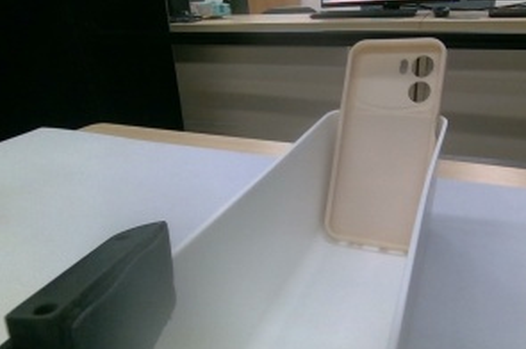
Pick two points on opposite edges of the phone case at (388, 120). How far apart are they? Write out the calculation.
Actual size ≈ 17.0 cm
Opposite edges: (370, 245), (401, 39)
Size in pixels = √((401 − 370)² + (245 − 39)²) = 208 px
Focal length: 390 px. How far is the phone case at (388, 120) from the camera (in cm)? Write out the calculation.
Distance = focal length × actual size ÷ size in pixels = 390 × 17.0 ÷ 208 = 31.9 cm
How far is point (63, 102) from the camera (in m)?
1.251
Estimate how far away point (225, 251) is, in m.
0.195
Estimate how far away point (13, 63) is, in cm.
108.6
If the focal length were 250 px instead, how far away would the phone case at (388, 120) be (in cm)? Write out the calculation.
Distance = focal length × actual size ÷ size in pixels = 250 × 17.0 ÷ 208 = 20.4 cm
